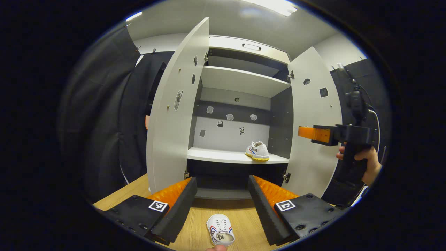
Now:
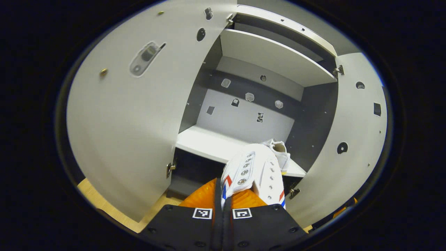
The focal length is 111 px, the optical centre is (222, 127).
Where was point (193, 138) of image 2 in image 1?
[197, 152]
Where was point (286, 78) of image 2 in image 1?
[254, 95]
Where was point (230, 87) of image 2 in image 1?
[214, 112]
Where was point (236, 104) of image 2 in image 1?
[221, 124]
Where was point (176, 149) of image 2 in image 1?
[188, 160]
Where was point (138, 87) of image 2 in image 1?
[176, 116]
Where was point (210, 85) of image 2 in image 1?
[198, 114]
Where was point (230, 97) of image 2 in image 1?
[215, 120]
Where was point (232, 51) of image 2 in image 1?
[210, 82]
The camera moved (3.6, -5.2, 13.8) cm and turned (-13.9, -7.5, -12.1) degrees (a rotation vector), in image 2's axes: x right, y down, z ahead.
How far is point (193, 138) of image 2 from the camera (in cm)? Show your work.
Same point in image 1: (197, 152)
Lens distortion: too large to triangulate
Depth by eye ~ 35.9 cm
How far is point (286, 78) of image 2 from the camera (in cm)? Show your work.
Same point in image 1: (254, 95)
Lens distortion: too large to triangulate
Depth by eye ~ 45.1 cm
